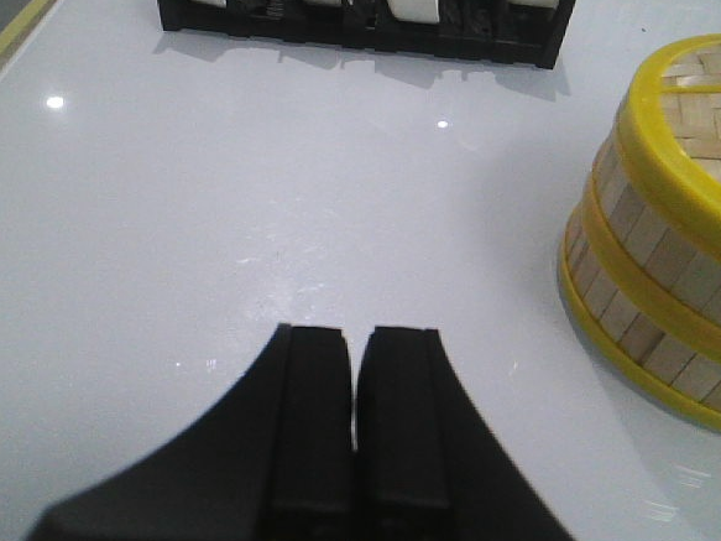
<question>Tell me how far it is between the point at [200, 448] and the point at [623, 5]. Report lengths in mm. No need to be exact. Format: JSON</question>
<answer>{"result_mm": 787}</answer>
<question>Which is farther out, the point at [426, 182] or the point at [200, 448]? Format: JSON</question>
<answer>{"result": "point at [426, 182]"}</answer>
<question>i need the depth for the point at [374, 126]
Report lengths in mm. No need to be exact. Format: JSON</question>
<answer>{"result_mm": 536}</answer>
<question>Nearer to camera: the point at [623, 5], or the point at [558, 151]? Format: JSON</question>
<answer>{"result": "point at [558, 151]"}</answer>
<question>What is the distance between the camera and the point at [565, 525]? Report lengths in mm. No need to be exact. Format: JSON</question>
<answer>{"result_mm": 332}</answer>
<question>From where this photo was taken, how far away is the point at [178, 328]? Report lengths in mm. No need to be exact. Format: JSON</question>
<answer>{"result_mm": 391}</answer>
